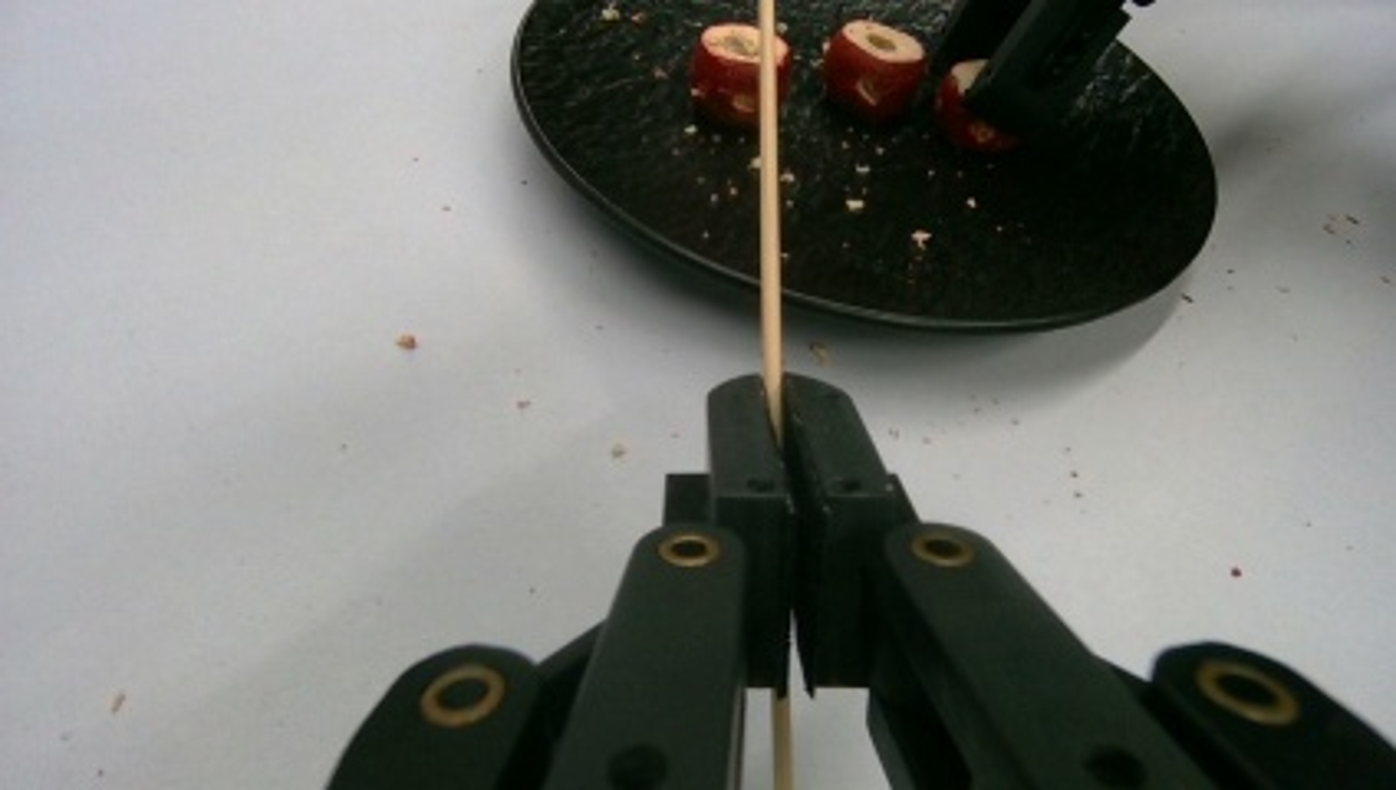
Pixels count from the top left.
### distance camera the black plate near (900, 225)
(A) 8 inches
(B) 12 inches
A

